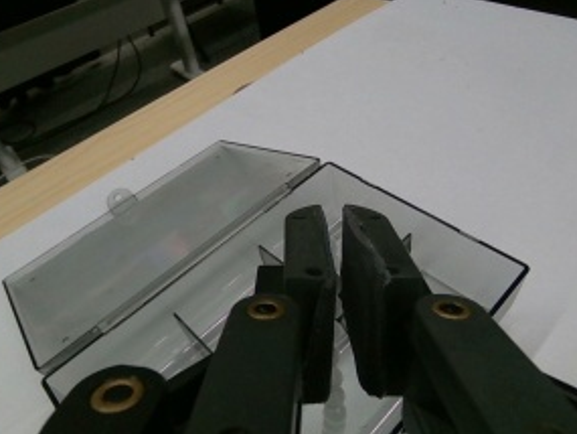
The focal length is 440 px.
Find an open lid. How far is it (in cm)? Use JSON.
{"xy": [165, 240], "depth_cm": 29.2}
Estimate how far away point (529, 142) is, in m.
0.313
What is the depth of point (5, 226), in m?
0.352
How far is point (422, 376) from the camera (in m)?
0.076
